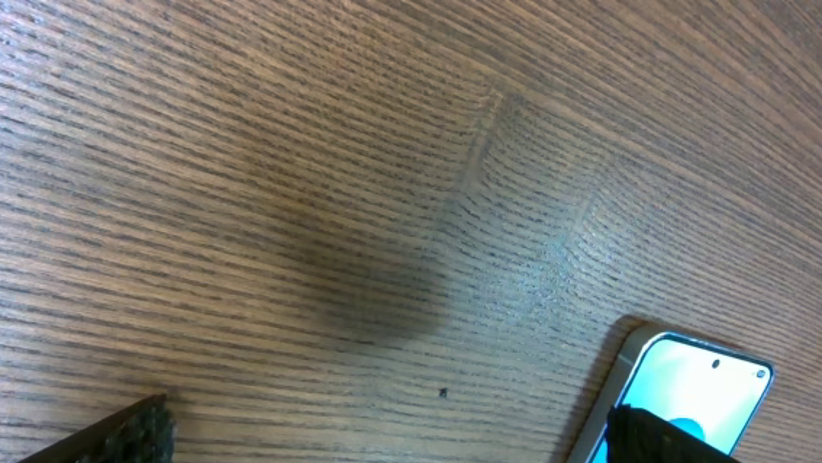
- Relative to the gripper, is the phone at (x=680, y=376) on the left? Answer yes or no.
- No.
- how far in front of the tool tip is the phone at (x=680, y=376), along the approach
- 46 millimeters.
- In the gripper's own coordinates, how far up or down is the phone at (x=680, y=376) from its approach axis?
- Down by 25 millimeters.
